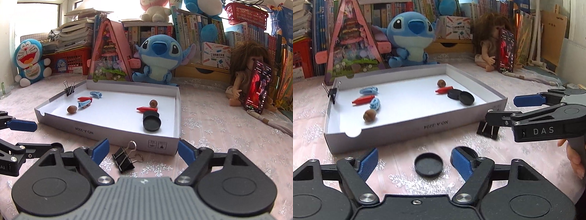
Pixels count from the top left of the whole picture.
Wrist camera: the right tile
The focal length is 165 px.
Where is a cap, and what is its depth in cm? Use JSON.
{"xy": [429, 165], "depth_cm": 18.0}
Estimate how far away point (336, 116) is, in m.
0.249
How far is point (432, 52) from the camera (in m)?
0.574
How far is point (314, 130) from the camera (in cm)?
22.7
